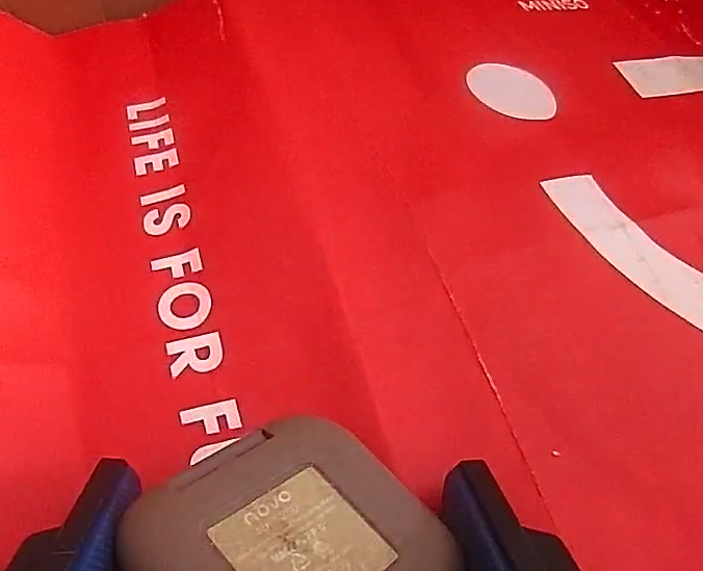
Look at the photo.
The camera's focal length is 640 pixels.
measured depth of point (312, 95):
0.190 metres.
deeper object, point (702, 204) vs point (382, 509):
Point (702, 204).
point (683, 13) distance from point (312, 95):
0.199 metres.
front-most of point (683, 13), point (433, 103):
Point (433, 103).
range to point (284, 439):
0.109 metres.
